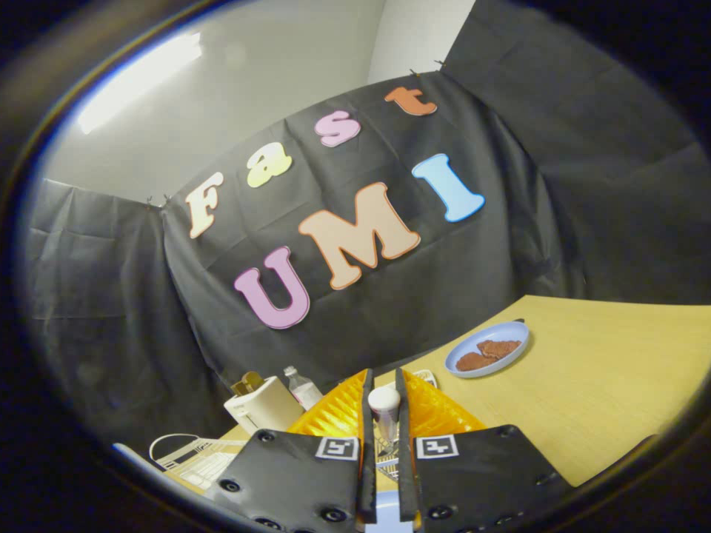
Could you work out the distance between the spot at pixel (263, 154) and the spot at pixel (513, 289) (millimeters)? 1299 mm or so.
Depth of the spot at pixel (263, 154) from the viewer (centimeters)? The camera is 104 cm from the spot at pixel (263, 154).
